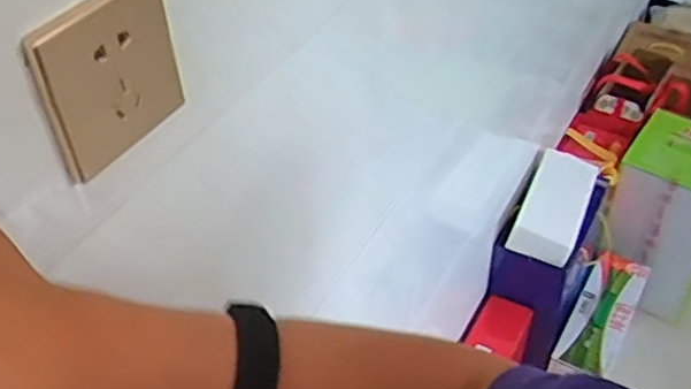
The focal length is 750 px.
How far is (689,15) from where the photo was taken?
193.3 centimetres

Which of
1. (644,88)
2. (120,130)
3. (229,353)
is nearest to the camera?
(229,353)

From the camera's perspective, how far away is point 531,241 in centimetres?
134.4

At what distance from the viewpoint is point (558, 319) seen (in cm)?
147.8

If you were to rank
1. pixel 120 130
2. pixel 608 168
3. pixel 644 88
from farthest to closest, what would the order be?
pixel 644 88 → pixel 608 168 → pixel 120 130

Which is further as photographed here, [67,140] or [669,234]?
[669,234]

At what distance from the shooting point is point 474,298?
1519mm

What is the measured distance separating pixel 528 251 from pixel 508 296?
128mm

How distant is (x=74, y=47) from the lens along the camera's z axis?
36.8cm

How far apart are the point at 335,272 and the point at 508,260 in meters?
0.360

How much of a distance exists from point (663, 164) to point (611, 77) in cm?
24.3

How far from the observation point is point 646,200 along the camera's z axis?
61.89 inches

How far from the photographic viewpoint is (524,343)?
4.826 feet

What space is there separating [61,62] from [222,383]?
16.9 centimetres

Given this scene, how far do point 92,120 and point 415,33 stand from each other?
131.1 cm

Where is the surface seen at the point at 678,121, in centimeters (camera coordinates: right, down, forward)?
(68.7, -15.0, 153.2)

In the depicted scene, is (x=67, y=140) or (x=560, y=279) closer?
(x=67, y=140)

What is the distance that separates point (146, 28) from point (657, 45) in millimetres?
1671

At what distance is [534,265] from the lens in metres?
1.375

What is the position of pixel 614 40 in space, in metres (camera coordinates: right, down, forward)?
(0.702, -0.400, 1.949)

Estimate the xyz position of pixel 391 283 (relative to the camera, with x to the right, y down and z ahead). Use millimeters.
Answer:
(94, 183, 1535)

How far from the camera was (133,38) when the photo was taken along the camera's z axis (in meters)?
0.401

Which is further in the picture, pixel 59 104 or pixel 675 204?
pixel 675 204
